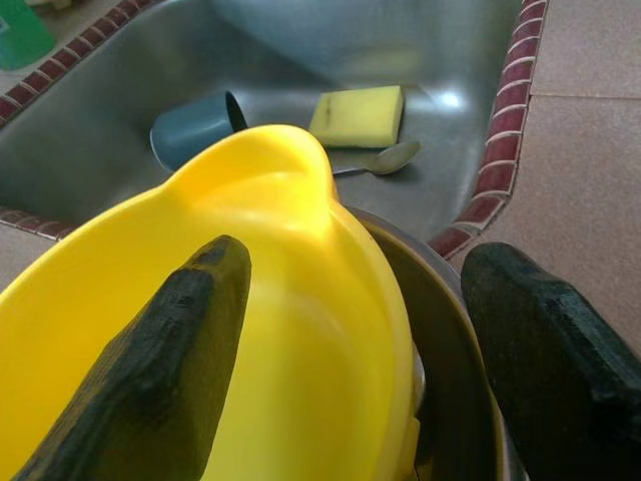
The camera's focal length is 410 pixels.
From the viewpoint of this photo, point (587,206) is 6.1 in away.
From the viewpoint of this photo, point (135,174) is 17.7 in away.
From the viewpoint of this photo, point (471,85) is 14.7 in away.
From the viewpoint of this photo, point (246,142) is 4.9 in away.
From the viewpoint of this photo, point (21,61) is 15.0 in away.
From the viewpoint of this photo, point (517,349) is 3.0 in away.
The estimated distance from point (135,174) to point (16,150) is 4.6 in.
